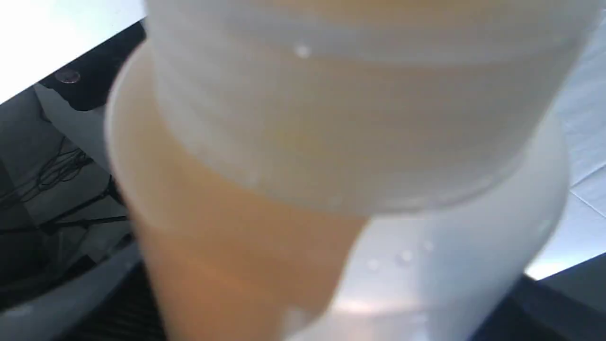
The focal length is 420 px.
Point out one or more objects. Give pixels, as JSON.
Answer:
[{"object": "bottle", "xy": [331, 165]}]

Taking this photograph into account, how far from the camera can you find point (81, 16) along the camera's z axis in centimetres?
33.6

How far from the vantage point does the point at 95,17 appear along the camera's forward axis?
351mm
